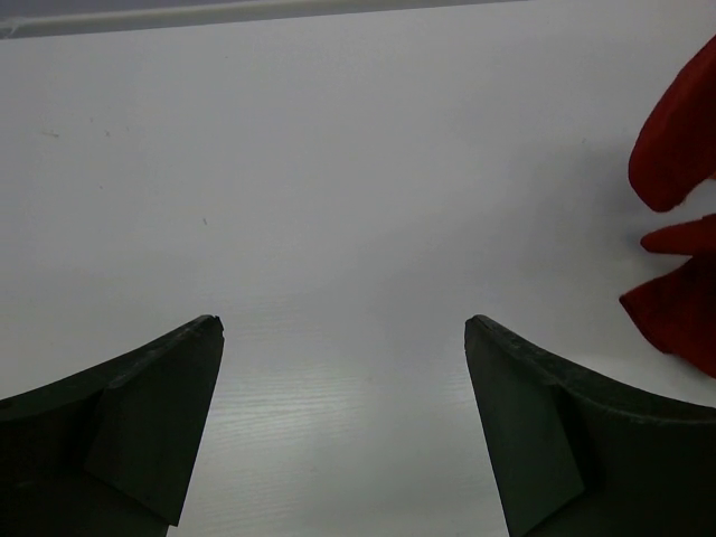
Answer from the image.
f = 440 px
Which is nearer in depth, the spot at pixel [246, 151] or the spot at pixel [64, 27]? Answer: The closer one is the spot at pixel [246, 151].
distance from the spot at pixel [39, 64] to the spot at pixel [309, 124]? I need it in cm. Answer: About 29.9 centimeters apart.
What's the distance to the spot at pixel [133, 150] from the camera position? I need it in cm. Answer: Its depth is about 41.8 centimeters.
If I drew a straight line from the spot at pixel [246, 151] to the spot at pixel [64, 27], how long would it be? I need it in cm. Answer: Close to 28.5 centimeters.
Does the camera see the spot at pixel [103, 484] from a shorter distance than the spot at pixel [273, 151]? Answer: Yes
